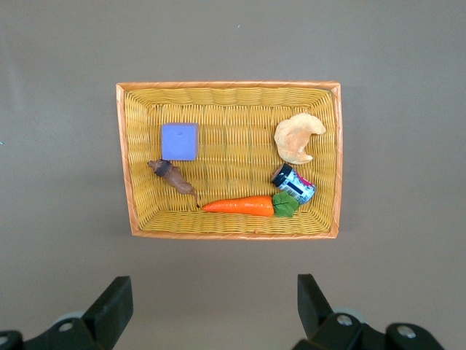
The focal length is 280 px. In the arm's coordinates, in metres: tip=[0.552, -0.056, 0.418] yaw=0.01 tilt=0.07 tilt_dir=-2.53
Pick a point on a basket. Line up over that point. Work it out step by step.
Basket: pixel (238, 114)
Spot straight below the gripper: (238, 174)
Offset right in the picture ≈ 0.000 m
Offset up in the picture ≈ 0.117 m
Picture right, in the arm's axes = (cos(yaw), sin(yaw)) = (cos(0.01), sin(0.01)) = (1.000, 0.010)
Picture up, in the arm's axes = (-sin(yaw), cos(yaw)) = (-0.010, 1.000)
Move = offset right × picture right + offset up × picture up = 0.000 × (1.000, 0.010) + 0.117 × (-0.010, 1.000) = (-0.001, 0.117) m
Target = tip + move = (0.552, -0.056) + (-0.001, 0.117) = (0.551, 0.061) m
Length of the move = √((-0.001)² + 0.117²) = 0.117 m
Lined up to begin with (within 0.02 m)? 0.117 ≥ 0.02, so no
